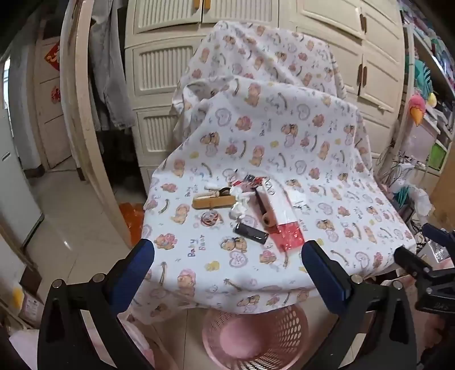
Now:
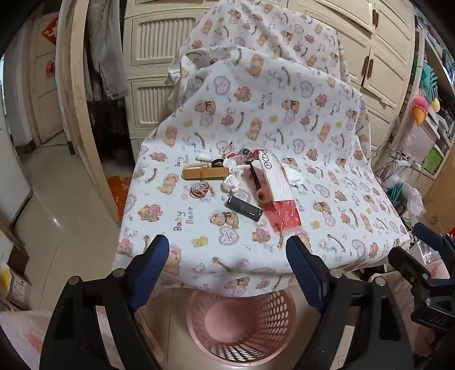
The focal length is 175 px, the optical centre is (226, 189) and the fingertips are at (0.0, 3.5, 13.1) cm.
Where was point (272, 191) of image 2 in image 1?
[276, 215]
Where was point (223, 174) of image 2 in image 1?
[230, 202]
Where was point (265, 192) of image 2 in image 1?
[270, 217]
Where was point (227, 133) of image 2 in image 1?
[231, 162]
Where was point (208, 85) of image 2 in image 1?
[210, 117]
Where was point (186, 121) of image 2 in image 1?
[193, 153]
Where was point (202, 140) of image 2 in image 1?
[208, 169]
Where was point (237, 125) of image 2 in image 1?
[240, 153]
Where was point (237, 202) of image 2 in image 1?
[244, 228]
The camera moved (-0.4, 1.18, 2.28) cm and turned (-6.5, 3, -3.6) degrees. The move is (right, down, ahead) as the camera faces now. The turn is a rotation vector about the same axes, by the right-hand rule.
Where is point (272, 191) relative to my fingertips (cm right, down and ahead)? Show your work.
Match in image 1: (276, 215)
Lens distortion: small
With the camera's turn undone = (276, 215) rotated by (6.5, -3, 3.6) degrees = (265, 197)
Shift in x = 265 - 272 = -7 px, too small to triangulate
Estimated depth ≈ 22.9 cm
Right of the camera = (x - centre x) * depth / focal length = (272 - 226) * 22.9 / 175 = 6.0 cm
Down from the camera = (y - centre y) * depth / focal length = (191 - 189) * 22.9 / 175 = 0.3 cm
Offset = (right, down, depth) - fingertips = (6.0, 0.3, 22.9) - (0.0, 3.5, 13.1) = (6.0, -3.2, 9.8) cm
Is that point where the fingertips would close? no
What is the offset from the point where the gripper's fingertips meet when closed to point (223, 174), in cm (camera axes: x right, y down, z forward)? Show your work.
Match in image 1: (230, 202)
Lens distortion: small
With the camera's turn undone = (230, 202) rotated by (6.5, -3, 3.6) degrees = (221, 182)
Shift in y = 182 - 174 = 8 px, too small to triangulate
Estimated depth ≈ 27.2 cm
Right of the camera = (x - centre x) * depth / focal length = (223 - 226) * 27.2 / 175 = -0.5 cm
Down from the camera = (y - centre y) * depth / focal length = (174 - 189) * 27.2 / 175 = -2.3 cm
Offset = (right, down, depth) - fingertips = (-0.5, -2.3, 27.2) - (0.0, 3.5, 13.1) = (-0.5, -5.8, 14.1) cm
Is that point where the fingertips would close? no
